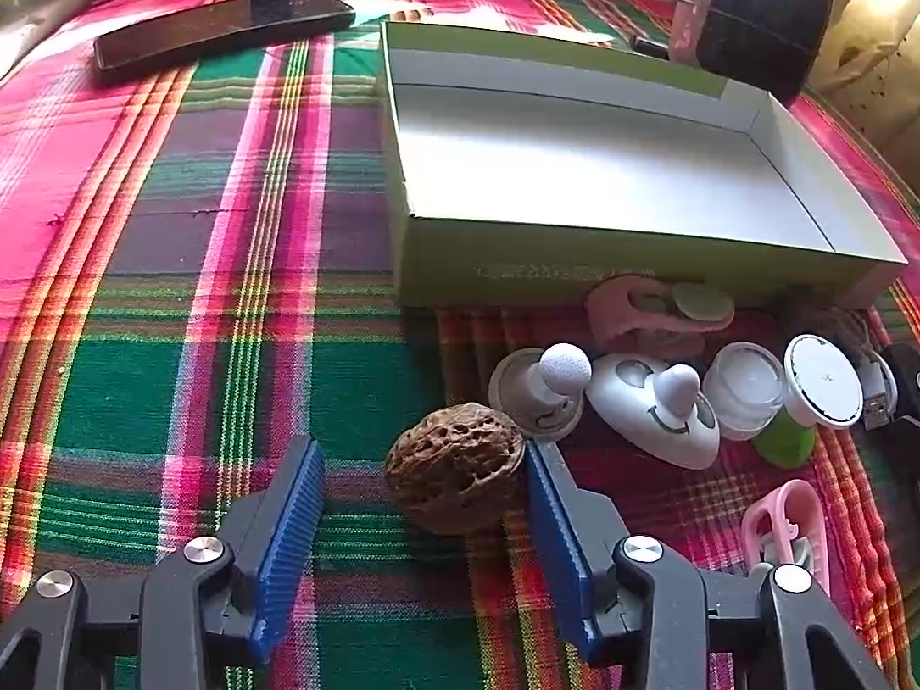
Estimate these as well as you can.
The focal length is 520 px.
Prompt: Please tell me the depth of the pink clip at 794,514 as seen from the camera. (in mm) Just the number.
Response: 114

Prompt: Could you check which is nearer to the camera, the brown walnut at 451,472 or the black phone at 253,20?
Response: brown walnut

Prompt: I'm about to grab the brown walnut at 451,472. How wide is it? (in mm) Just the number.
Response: 30

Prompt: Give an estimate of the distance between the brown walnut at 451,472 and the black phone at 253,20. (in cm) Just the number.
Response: 28.1

